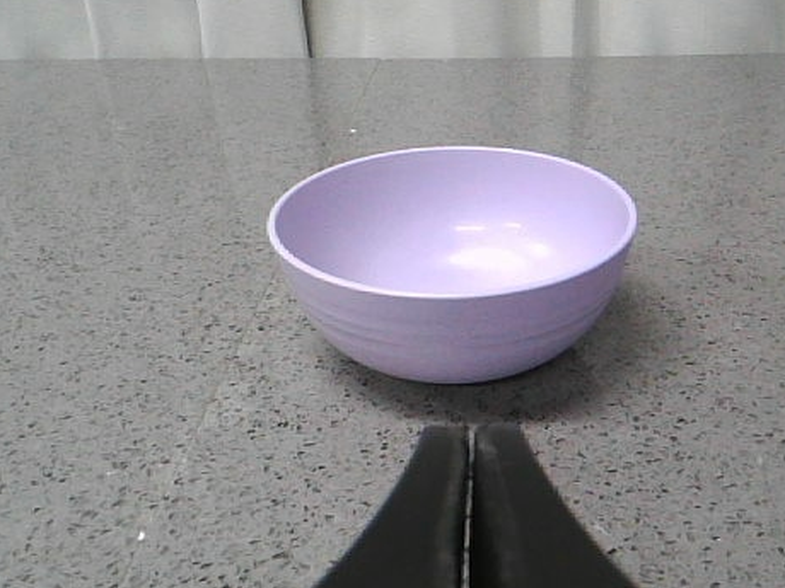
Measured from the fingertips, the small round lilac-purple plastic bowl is 24.9cm away.
